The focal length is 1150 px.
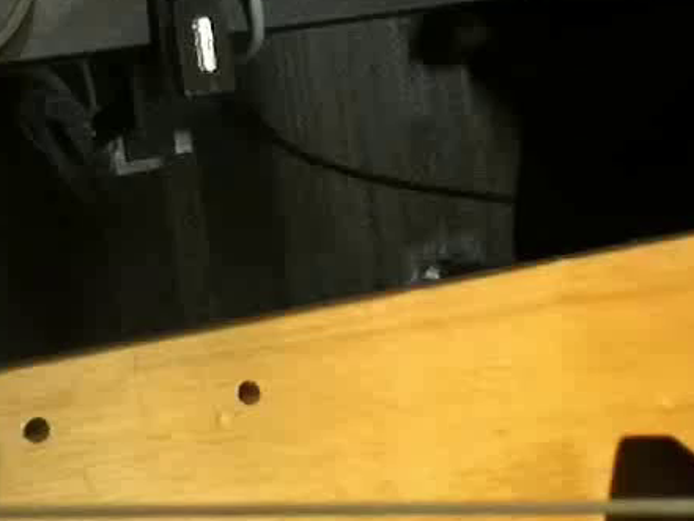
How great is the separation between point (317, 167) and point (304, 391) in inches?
31.31

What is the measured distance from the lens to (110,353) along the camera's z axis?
402mm

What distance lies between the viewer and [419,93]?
124.9 cm

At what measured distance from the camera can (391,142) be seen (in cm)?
123.8

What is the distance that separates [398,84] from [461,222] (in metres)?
0.159

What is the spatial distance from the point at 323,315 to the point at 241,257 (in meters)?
0.760

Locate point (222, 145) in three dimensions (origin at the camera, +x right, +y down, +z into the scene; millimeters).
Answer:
(-126, -116, 1173)

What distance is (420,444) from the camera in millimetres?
443

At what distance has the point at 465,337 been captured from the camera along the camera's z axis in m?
0.449

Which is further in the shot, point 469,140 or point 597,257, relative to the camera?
point 469,140

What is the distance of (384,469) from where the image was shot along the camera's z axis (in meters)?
0.439

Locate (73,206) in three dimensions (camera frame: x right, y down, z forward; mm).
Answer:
(-269, -54, 1120)

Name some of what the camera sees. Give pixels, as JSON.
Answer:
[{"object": "pale rubber band", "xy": [296, 509]}]

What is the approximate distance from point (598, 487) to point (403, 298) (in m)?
0.108

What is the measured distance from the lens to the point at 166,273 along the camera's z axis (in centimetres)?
115.5

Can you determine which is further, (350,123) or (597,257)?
(350,123)

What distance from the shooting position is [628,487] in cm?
16.6
